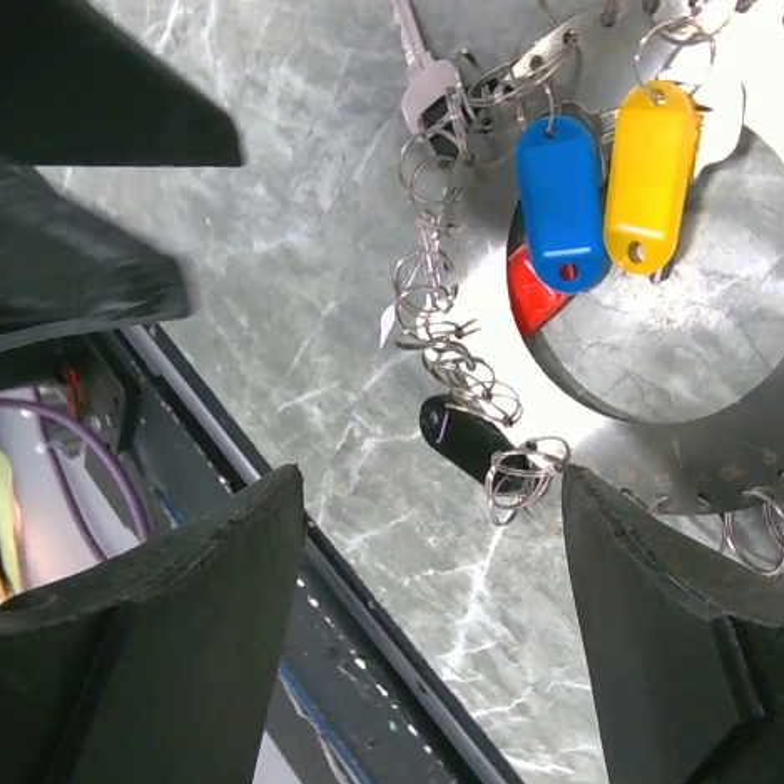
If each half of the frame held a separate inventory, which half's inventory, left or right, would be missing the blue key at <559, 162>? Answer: left
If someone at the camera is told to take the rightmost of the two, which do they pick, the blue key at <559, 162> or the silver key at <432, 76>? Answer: the blue key
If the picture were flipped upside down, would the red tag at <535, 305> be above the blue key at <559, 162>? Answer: yes
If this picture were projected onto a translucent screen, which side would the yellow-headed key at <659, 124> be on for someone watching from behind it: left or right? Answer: left
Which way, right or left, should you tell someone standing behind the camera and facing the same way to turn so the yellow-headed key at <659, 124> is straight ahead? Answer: right
